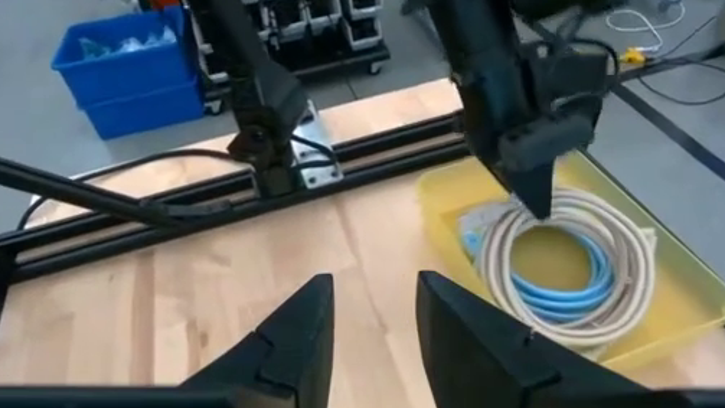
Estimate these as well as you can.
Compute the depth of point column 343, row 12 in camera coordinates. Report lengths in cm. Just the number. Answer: 214.1
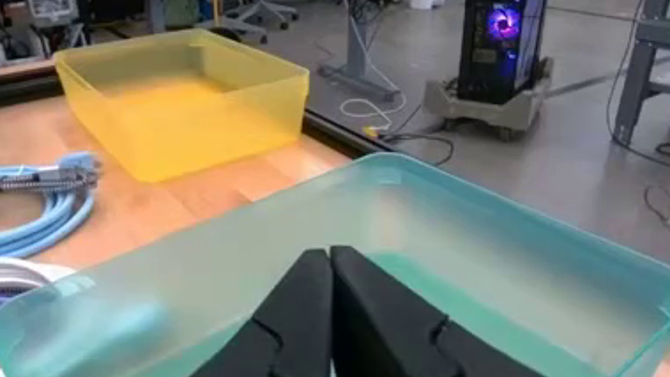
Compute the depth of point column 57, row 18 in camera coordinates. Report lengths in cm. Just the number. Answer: 207.4
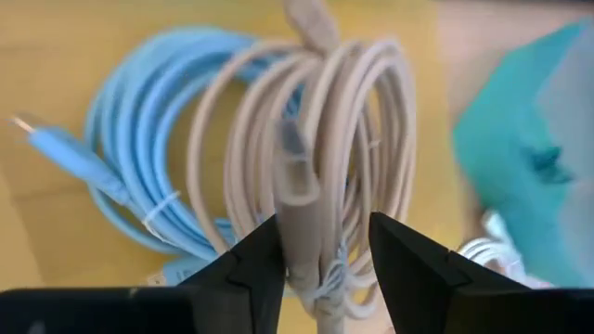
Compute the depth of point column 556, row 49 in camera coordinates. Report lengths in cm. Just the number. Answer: 32.1
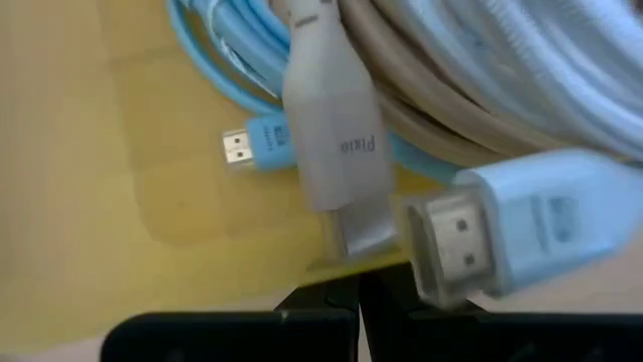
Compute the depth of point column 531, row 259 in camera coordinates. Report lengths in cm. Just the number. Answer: 4.4
